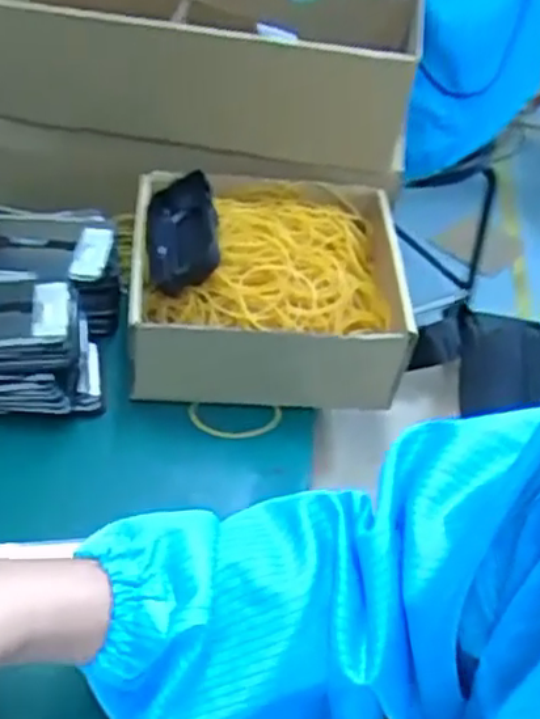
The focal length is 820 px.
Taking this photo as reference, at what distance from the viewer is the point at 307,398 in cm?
60.5

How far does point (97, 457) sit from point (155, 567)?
0.667ft

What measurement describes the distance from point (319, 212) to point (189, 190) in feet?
0.331

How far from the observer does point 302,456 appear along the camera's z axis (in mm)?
590

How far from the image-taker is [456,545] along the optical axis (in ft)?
1.225

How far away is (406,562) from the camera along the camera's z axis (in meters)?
0.386

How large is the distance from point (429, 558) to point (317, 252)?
0.309 meters

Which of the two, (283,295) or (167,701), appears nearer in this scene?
(167,701)

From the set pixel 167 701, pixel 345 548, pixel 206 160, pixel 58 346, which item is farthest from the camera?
pixel 206 160

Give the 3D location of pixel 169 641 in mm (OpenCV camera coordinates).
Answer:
(-45, 127, 350)

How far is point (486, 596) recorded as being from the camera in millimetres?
349

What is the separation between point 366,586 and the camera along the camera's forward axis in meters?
0.394

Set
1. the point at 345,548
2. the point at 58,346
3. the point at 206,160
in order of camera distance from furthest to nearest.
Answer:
the point at 206,160 > the point at 58,346 > the point at 345,548

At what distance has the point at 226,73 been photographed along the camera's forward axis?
0.648 meters

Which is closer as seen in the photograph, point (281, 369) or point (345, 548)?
point (345, 548)

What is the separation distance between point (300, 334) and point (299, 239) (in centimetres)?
9.6

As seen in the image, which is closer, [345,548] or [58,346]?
[345,548]

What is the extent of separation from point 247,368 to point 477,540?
0.848 ft

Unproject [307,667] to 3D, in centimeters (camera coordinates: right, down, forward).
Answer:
(1.9, 15.1, 38.5)

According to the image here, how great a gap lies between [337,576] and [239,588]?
51 mm

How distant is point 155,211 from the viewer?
643mm

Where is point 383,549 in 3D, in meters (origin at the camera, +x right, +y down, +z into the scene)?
(0.055, 0.094, 0.400)

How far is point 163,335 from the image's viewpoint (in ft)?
1.826
